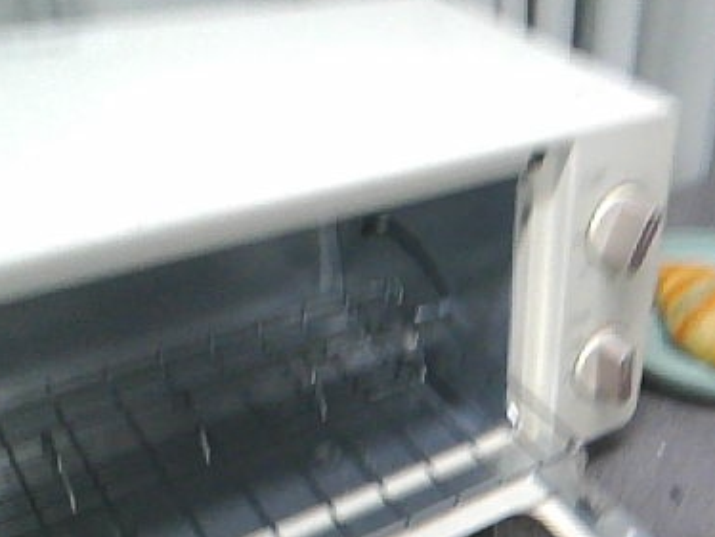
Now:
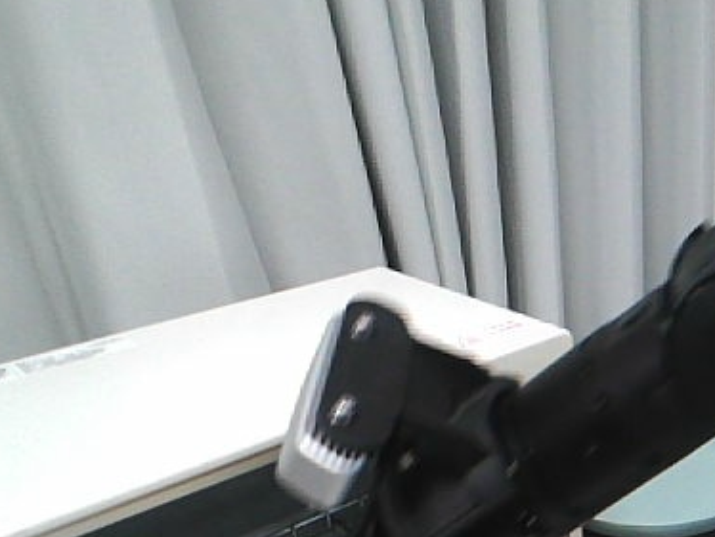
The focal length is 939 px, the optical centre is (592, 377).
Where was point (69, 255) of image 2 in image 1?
out of view
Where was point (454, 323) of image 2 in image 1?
[527, 82]
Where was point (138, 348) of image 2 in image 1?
[117, 53]
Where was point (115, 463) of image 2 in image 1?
[75, 204]
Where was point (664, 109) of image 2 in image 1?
out of view
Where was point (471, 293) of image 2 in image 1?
hidden
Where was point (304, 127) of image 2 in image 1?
out of view
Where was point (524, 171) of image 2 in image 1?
out of view
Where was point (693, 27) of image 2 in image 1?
out of view
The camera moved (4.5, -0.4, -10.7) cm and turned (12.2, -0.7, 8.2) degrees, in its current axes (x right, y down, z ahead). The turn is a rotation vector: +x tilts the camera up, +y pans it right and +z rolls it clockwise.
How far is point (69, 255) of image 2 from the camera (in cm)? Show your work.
Same point in image 1: out of view, so can't triangulate
Depth ≈ 62.3 cm
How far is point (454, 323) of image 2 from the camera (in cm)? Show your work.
Same point in image 1: (527, 82)
Lens distortion: small
Corrected for the turn = (527, 82) rotated by (-12.2, 0.7, -8.2) degrees = (515, 301)
Parallax in x = 515 − 454 = 61 px
Pixels from centre = 515 − 592 = -77 px
Depth = (focal length × move right − pixels from centre × move ahead) ÷ parallax = (939 × 4.5 − (-77) × (-10.7)) ÷ 61 = (4225.5 − 823.9) ÷ 61 = 3401.6 ÷ 61 = 55.8 cm
